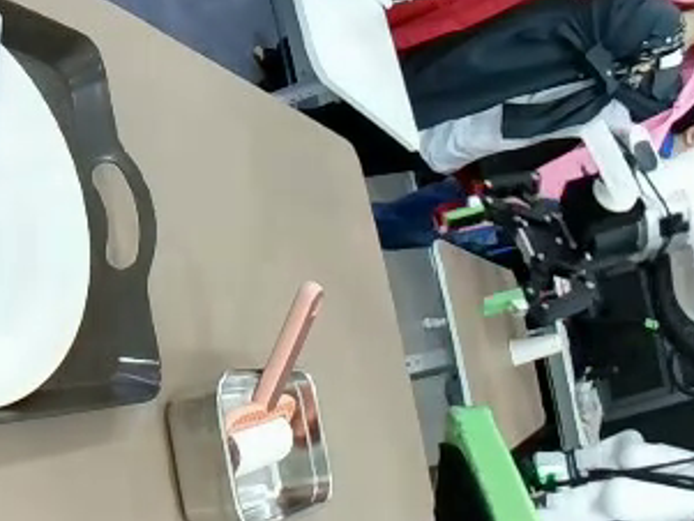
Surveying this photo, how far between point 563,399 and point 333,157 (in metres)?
2.760

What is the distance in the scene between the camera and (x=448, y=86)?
2.007 meters

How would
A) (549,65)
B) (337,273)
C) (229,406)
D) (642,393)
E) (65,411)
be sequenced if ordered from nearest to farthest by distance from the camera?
1. (65,411)
2. (229,406)
3. (337,273)
4. (549,65)
5. (642,393)

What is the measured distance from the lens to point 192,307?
2.323 ft

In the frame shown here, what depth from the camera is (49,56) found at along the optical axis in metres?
0.584

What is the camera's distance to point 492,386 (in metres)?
2.310

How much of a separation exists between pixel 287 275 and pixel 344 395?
17.0 centimetres

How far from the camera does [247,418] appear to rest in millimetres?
644

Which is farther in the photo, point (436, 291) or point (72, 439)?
point (436, 291)

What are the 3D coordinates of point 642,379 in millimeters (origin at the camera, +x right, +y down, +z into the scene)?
(1695, 681, 4571)

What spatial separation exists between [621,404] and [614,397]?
58 millimetres

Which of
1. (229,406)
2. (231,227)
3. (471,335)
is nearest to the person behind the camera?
(229,406)

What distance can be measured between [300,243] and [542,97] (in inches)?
47.96

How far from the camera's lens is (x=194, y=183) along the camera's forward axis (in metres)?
0.772

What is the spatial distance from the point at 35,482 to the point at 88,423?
7.0 cm

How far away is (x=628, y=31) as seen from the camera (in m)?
1.890

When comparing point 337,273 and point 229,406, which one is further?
point 337,273

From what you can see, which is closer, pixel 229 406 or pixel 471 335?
pixel 229 406

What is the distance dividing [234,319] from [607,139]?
37.2cm

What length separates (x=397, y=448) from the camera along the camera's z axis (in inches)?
43.98

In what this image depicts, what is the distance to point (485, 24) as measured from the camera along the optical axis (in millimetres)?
1991

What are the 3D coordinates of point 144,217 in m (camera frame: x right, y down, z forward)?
(-0.152, -0.032, 0.615)

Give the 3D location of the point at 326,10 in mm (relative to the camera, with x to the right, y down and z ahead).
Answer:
(-29, -433, 1415)
